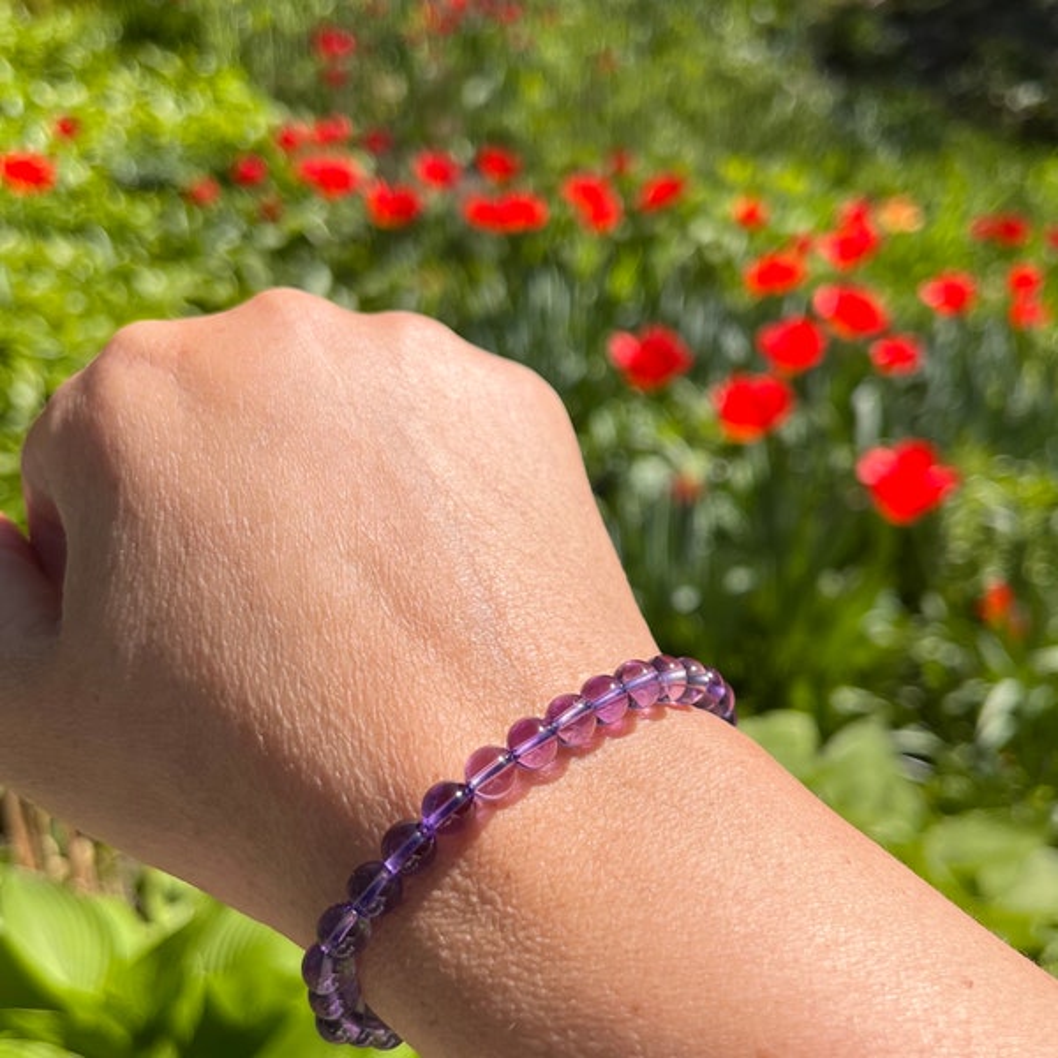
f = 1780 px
**Is the red poppy flower at column 905, row 480 small enough across to fit a 0.6ft opening? Return a boolean.**
true

